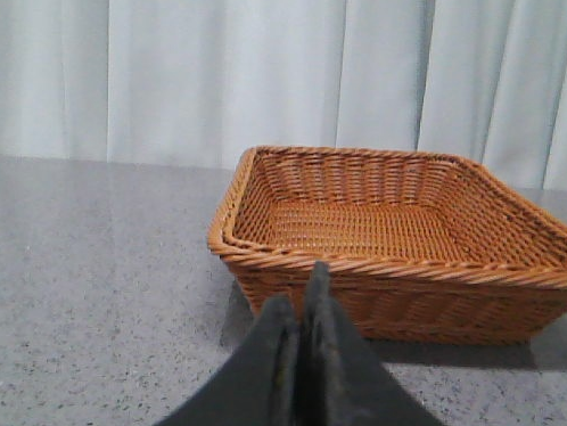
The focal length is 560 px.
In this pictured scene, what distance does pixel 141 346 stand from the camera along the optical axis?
333mm

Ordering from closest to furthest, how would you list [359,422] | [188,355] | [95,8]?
[359,422]
[188,355]
[95,8]

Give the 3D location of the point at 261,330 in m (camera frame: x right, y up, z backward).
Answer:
(-0.004, -0.022, -0.103)

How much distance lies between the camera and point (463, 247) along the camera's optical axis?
0.49m

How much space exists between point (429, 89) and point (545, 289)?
49.8cm

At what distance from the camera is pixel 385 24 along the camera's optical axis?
731 mm

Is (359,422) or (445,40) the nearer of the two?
(359,422)

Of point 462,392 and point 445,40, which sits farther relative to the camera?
point 445,40

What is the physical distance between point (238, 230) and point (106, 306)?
102mm

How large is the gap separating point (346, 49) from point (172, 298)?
471 millimetres

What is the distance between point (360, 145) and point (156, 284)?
441 mm

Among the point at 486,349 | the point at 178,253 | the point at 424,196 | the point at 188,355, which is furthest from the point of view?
the point at 424,196

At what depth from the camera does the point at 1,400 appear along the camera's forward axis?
281 mm

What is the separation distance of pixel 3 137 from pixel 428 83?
0.58 m

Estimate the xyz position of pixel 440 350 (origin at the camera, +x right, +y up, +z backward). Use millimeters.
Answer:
(97, -85, -344)

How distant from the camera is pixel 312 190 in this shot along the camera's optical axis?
24.03 inches

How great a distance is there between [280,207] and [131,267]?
0.19m

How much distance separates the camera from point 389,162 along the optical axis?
0.61 meters

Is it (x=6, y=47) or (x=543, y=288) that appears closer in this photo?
(x=543, y=288)

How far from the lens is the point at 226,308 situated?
0.38 metres

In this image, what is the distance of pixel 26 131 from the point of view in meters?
0.78

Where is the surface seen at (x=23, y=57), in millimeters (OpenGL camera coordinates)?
(-339, 203, -749)

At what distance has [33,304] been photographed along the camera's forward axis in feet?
1.24
